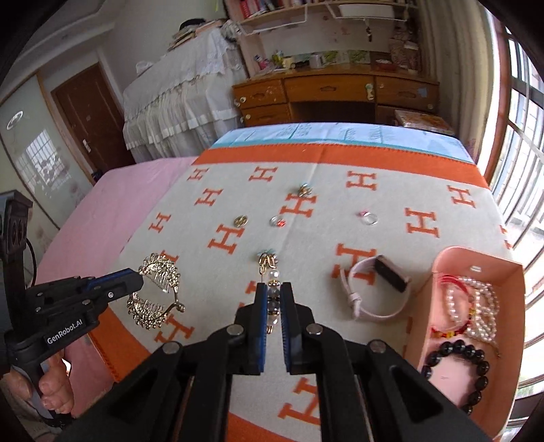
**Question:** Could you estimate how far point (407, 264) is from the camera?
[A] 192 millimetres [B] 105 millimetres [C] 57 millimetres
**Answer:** A

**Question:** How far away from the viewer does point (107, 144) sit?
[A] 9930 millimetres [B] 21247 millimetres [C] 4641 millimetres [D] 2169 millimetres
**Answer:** D

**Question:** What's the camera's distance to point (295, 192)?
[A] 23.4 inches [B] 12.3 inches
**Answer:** B

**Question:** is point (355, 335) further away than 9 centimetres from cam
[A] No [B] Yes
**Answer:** B

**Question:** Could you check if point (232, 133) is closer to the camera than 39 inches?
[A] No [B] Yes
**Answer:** B

